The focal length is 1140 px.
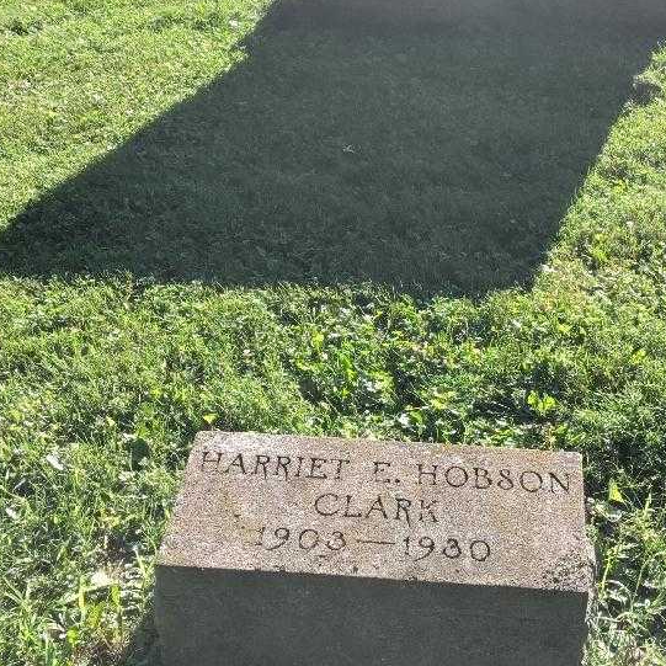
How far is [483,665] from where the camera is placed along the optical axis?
2.64 m

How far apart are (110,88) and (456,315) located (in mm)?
3116

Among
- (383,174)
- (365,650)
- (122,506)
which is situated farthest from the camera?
(383,174)

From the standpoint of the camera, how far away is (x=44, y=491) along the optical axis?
11.3 ft

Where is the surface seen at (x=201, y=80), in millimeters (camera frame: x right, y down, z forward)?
(-734, -1412, 6387)

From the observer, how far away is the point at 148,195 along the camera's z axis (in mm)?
5153

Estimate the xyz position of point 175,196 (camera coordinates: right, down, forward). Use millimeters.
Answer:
(-700, -611, 5118)

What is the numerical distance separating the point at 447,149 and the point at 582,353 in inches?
70.8

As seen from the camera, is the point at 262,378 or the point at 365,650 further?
the point at 262,378

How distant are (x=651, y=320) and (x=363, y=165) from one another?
5.69 ft

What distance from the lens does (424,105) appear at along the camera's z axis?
5.87 metres

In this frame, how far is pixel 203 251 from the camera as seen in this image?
470cm

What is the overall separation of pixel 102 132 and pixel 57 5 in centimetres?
248

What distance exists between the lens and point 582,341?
399cm

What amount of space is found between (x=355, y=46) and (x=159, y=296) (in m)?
2.94

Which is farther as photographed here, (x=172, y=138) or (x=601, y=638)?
(x=172, y=138)

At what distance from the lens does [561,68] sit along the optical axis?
20.4 ft

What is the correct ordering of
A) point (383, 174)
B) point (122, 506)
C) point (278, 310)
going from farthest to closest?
point (383, 174) → point (278, 310) → point (122, 506)

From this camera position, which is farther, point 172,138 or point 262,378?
point 172,138

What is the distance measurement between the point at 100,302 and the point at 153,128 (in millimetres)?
1725

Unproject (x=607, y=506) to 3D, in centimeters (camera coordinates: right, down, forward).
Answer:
(80, 50, 329)

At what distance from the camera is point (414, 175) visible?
5164 mm

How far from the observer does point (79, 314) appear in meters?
4.34
